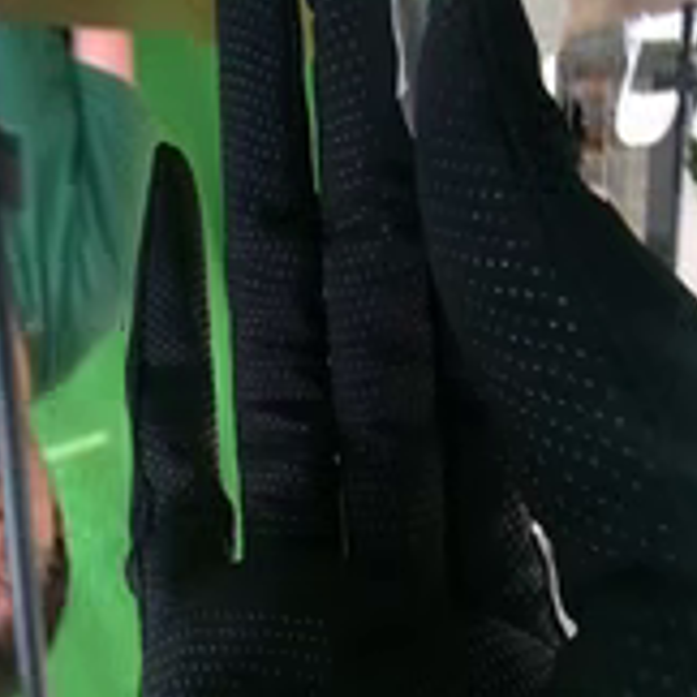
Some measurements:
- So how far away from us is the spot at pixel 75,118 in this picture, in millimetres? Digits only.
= 726
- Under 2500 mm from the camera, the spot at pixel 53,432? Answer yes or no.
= Yes
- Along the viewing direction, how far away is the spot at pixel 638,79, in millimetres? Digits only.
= 2879
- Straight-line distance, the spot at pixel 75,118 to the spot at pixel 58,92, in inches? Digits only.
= 1.2
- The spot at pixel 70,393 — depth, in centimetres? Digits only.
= 117.5
